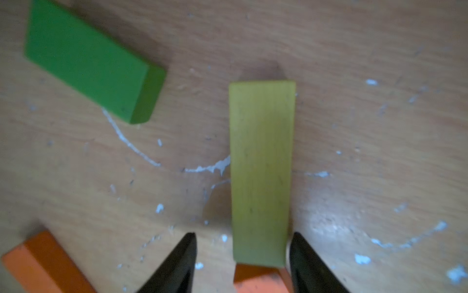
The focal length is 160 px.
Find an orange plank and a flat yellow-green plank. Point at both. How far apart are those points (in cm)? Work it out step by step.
Orange plank: pixel (258, 279), depth ≈ 9.2 cm
Flat yellow-green plank: pixel (262, 172), depth ≈ 7.5 cm
Gap in the image plane ≈ 5.8 cm
Depth gap = 9.2 - 7.5 = 1.7 cm
Distance = sqrt(gap in the image plane^2 + depth gap^2) = sqrt(5.8^2 + 1.7^2) = 6.0 cm
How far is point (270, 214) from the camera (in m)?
0.080
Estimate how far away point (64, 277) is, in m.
0.118
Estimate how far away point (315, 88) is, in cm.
7.7
